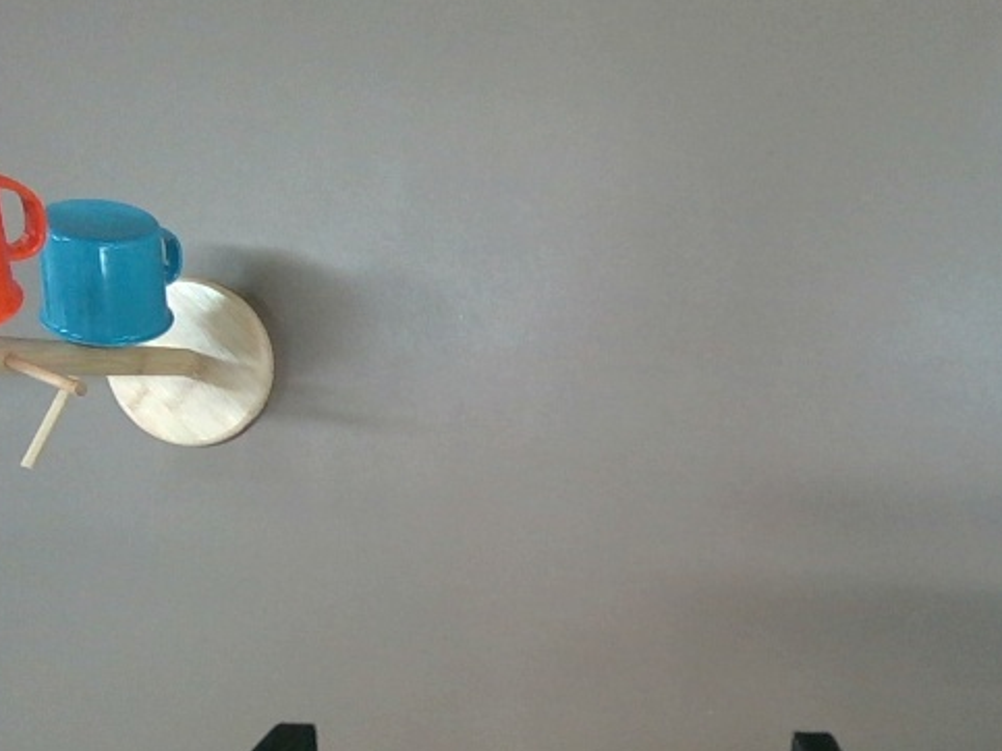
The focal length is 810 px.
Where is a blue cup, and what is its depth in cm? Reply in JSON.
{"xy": [113, 262], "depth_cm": 47.8}
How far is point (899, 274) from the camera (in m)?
0.620
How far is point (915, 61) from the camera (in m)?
0.600
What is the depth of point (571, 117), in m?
0.611
